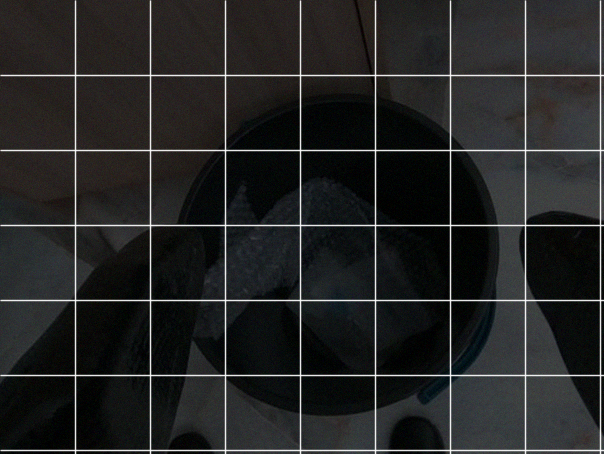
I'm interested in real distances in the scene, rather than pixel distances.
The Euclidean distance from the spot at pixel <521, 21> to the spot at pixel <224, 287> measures 625 millimeters.
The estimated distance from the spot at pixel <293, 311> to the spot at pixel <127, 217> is 339 millimeters.
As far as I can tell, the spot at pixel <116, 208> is 839 millimeters from the camera.
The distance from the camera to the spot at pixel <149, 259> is 77 millimeters.
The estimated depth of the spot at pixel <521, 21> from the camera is 749 millimeters.
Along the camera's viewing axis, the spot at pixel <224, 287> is 463 millimeters out.
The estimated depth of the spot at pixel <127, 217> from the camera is 829 millimeters.
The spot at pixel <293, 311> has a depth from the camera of 694 millimeters.
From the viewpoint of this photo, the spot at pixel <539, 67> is 724 millimeters away.
